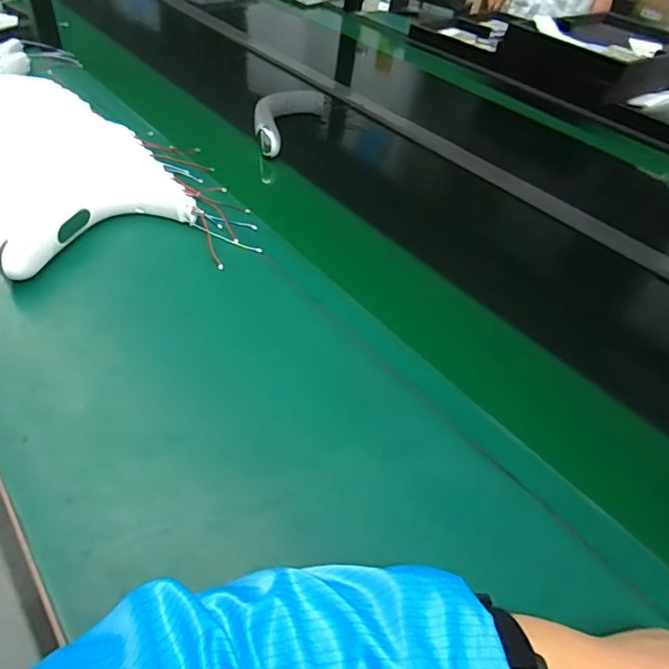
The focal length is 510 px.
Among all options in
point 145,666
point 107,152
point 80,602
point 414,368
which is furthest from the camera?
point 107,152

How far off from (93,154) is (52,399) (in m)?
0.39

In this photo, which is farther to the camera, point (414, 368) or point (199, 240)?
point (199, 240)

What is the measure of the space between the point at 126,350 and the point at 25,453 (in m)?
0.13

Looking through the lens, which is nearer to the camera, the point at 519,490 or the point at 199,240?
the point at 519,490

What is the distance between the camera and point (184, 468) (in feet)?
1.43

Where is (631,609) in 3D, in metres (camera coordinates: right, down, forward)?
(0.222, 0.205, 0.409)

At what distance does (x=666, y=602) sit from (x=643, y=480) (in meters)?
0.22

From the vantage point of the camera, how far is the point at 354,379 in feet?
1.68

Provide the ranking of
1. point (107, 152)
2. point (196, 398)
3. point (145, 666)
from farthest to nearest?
point (107, 152) → point (196, 398) → point (145, 666)

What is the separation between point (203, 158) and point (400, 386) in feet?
2.98

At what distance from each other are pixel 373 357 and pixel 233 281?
19.2 centimetres

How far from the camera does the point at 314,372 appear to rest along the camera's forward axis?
51.5 cm

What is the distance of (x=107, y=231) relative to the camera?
63.4cm

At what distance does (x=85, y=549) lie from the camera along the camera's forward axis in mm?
381

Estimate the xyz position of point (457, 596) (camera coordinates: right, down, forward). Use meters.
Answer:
(0.074, 0.159, 0.327)

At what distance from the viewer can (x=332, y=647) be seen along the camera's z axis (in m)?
0.29

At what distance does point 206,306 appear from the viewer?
565mm

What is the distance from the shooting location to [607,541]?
1.457 feet

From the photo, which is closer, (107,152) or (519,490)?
(519,490)

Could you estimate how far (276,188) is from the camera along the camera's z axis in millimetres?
859

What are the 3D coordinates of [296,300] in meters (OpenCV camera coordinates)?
(-0.044, -0.039, 0.576)

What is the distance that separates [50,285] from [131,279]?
9.0cm
